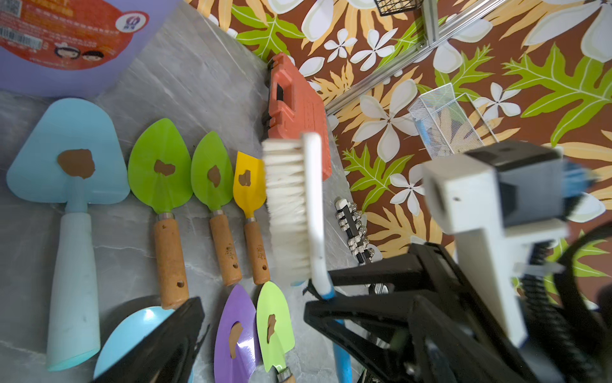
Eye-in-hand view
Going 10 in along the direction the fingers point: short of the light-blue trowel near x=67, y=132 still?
no
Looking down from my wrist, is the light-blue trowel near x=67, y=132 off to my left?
yes
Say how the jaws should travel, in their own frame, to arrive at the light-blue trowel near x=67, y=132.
8.2 in to the left, 1.8 in up, 5.0 in forward
